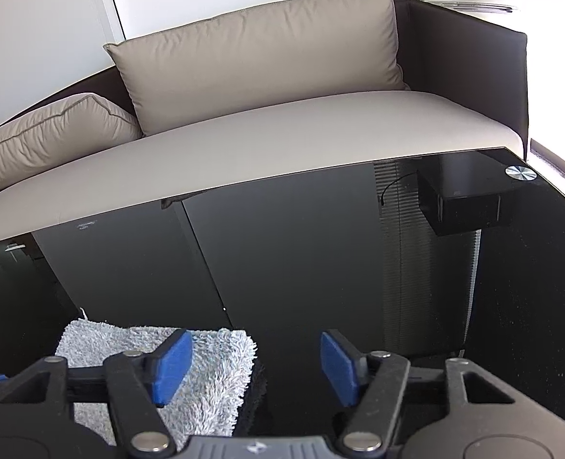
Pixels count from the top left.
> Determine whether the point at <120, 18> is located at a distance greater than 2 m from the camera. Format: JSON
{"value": false}
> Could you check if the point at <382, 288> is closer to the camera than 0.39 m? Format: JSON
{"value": true}
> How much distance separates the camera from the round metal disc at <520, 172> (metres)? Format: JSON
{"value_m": 0.337}
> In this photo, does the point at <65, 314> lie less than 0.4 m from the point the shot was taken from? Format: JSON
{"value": true}
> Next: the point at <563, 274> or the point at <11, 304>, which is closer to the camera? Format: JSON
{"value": "point at <563, 274>"}
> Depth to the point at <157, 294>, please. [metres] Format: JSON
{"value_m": 0.281}
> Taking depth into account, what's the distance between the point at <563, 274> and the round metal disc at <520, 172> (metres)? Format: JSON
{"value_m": 0.181}
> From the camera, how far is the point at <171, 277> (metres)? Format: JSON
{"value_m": 0.300}
